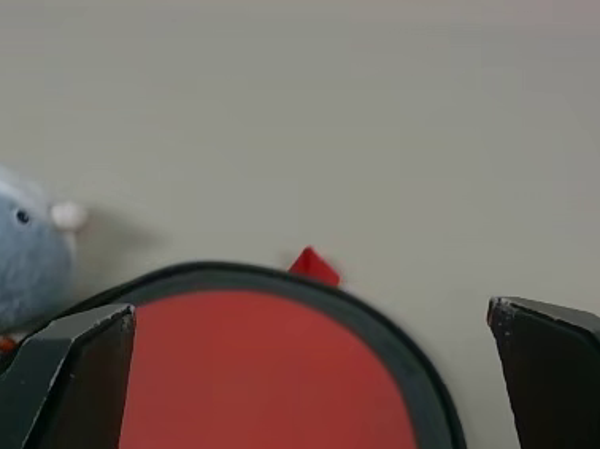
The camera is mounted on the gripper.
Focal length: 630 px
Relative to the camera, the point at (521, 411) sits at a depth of 9.5 cm.
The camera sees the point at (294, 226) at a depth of 29.3 cm.
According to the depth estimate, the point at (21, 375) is 6.8 cm from the camera.
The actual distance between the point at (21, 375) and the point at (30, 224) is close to 18.1 cm.
